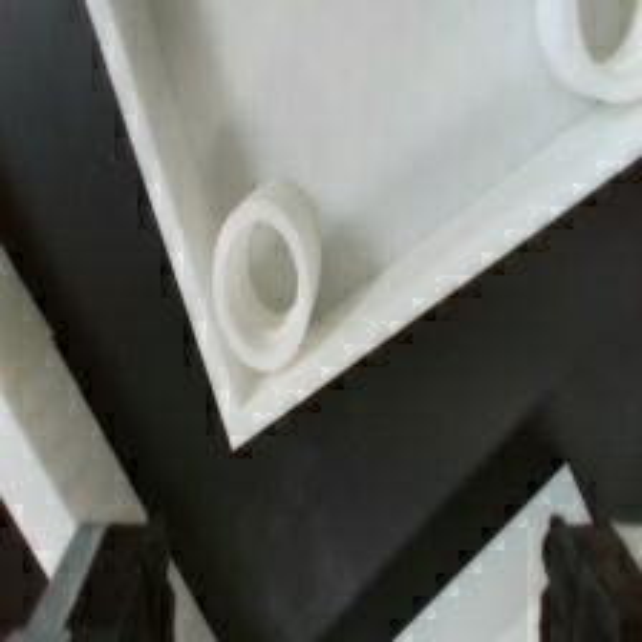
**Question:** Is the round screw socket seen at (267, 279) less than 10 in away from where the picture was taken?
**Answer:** yep

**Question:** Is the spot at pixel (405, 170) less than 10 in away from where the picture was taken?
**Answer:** yep

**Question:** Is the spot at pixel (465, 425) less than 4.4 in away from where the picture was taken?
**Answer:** nope

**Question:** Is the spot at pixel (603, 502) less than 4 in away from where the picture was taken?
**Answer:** nope

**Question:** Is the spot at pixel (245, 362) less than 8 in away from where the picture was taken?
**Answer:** yep

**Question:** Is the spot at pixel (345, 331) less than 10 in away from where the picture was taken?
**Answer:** yep

